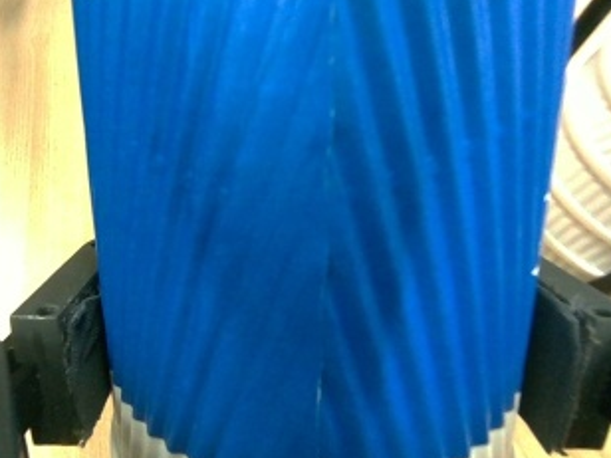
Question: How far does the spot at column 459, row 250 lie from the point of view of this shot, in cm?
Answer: roughly 5.0 centimetres

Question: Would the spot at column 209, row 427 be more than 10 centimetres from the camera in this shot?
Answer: no

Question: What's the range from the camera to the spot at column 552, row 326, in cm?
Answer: roughly 7.2 centimetres

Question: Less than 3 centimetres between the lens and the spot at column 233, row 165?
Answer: no

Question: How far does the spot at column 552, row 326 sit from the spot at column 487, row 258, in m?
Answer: roughly 0.028 metres

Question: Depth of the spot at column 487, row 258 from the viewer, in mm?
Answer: roughly 53 millimetres

